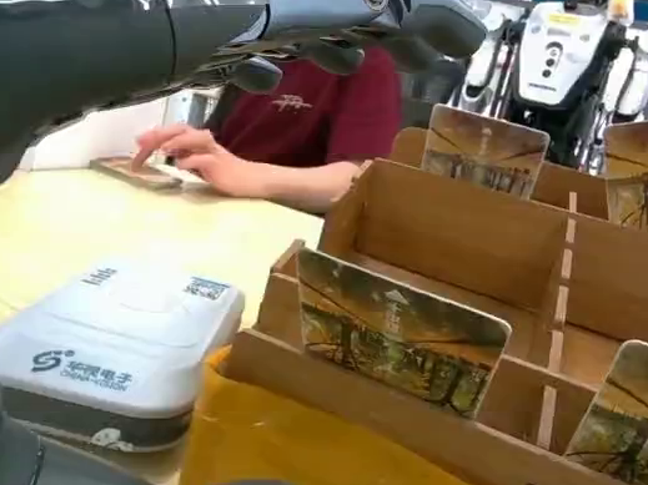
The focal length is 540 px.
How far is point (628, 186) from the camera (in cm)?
22.7
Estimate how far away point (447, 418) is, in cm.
14.1
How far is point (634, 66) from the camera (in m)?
1.73
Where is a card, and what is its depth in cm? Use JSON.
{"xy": [385, 329], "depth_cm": 13.4}
